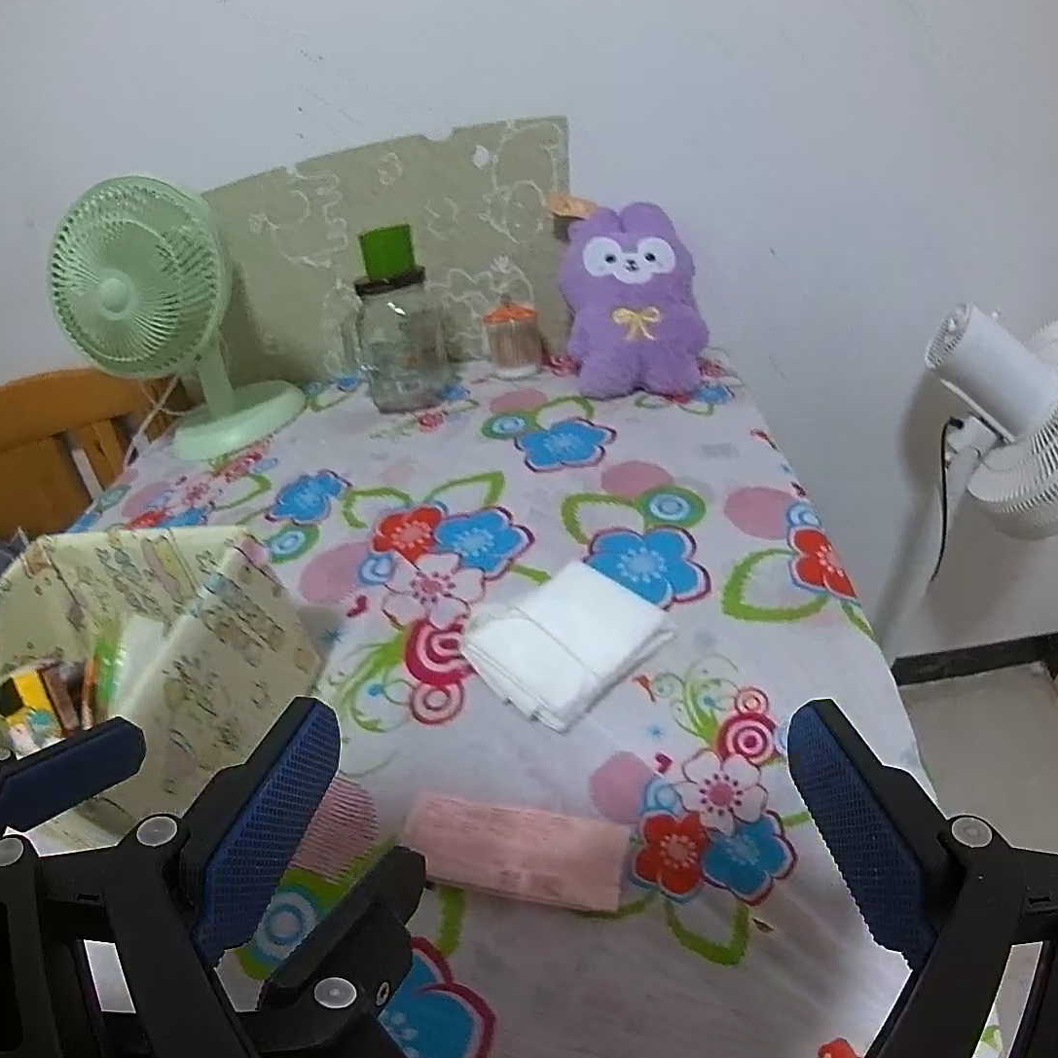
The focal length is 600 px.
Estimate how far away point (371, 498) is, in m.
0.46
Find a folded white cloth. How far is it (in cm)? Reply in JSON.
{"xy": [566, 642], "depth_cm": 28.4}
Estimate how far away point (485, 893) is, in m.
0.21
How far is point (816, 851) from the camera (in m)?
0.21
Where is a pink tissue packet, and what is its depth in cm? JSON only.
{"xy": [518, 857], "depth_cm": 21.3}
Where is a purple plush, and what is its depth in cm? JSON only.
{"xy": [639, 311], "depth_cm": 53.5}
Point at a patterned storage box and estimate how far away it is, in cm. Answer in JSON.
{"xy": [197, 613], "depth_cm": 21.3}
